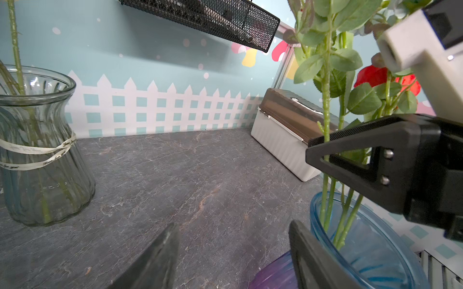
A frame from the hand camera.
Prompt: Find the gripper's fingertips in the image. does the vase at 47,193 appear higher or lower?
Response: The vase at 47,193 is higher in the image.

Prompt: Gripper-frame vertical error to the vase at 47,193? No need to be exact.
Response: The gripper should go 3 in down.

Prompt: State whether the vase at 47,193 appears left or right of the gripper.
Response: Left for the vase at 47,193.

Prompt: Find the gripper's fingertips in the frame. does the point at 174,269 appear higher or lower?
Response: The point at 174,269 is lower in the frame.

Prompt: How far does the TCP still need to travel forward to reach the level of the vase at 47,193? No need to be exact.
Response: About 5 in.

